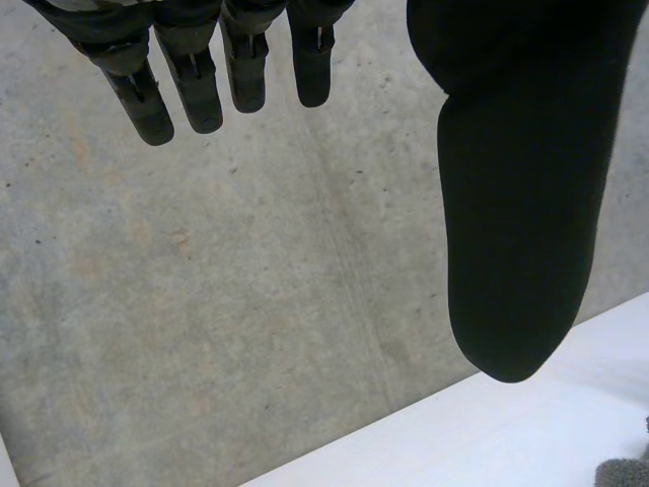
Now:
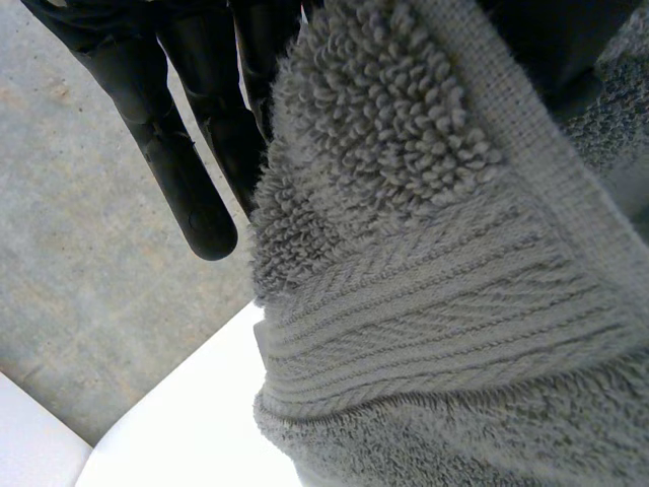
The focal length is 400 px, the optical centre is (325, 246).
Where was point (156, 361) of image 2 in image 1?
out of view
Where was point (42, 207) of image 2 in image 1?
[122, 329]
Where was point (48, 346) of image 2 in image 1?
[65, 457]
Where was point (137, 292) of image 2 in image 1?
[166, 432]
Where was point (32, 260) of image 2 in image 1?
[92, 372]
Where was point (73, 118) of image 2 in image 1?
[181, 263]
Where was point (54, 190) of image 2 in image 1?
[138, 318]
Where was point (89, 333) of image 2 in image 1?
[107, 456]
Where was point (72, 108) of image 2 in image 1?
[184, 255]
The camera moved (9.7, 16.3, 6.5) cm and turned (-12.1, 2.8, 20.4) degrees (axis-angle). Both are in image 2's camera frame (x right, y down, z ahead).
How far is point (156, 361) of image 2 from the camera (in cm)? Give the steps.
In image 1: out of view, so can't triangulate
Depth by eye ≈ 61.6 cm
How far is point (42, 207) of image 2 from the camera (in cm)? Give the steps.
In image 1: (122, 329)
Lens distortion: small
Without the rotation = (122, 329) rotated by (12.1, -2.8, -20.4) degrees = (132, 314)
Parallax in y = 314 - 207 = 107 px
Pixels from centre = 314 - 246 = 68 px
Depth = (focal length * move down - pixels from centre * move ahead) / parallax = (400 * 16.3 - 68 * 6.5) / 107 = (6520 - 442) / 107 = 6078 / 107 = 56.8 cm
